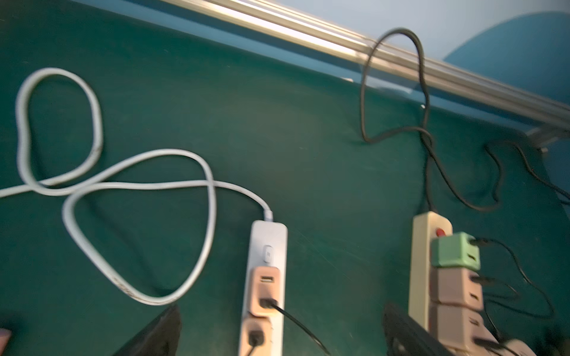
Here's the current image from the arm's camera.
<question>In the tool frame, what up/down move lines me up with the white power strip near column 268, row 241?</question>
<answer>down by 67 mm</answer>
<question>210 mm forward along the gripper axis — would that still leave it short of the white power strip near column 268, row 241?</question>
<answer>no</answer>
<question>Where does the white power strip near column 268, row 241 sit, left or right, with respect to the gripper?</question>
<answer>left</answer>
